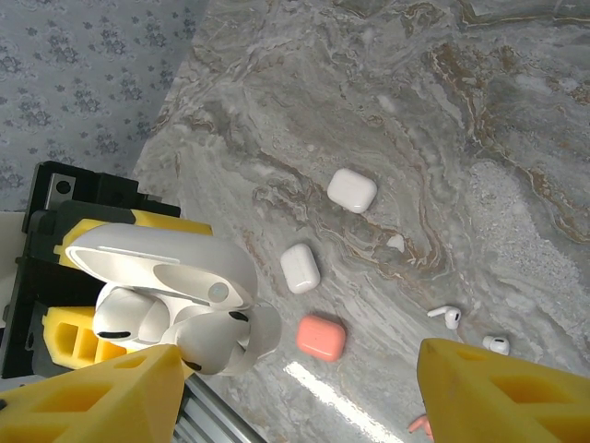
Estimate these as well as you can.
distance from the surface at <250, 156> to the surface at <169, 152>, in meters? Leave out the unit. 0.19
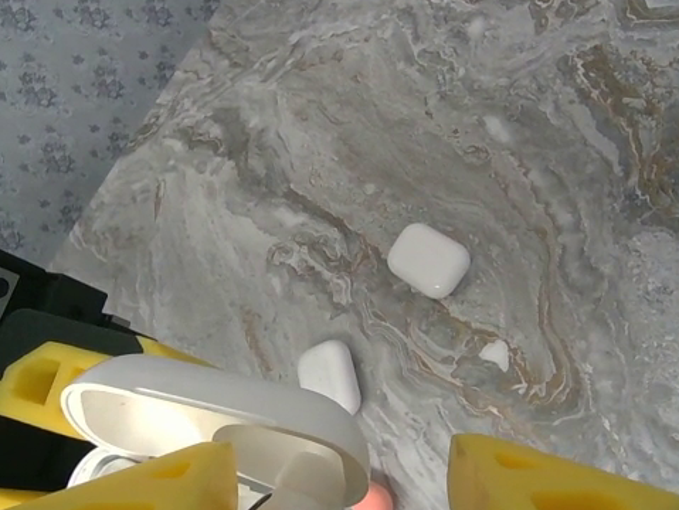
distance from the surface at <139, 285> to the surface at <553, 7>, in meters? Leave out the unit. 0.47
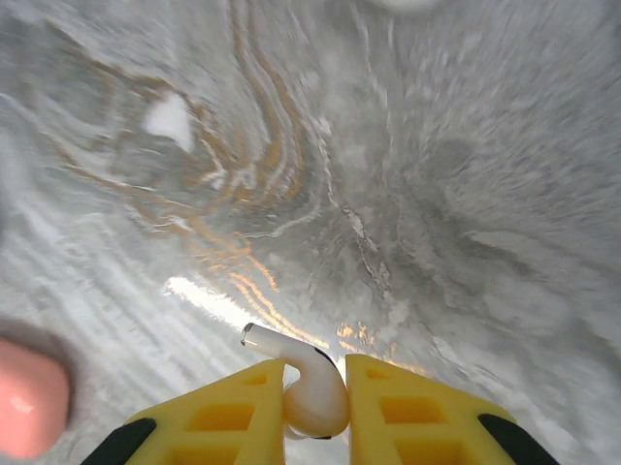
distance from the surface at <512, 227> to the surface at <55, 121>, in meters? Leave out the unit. 0.17
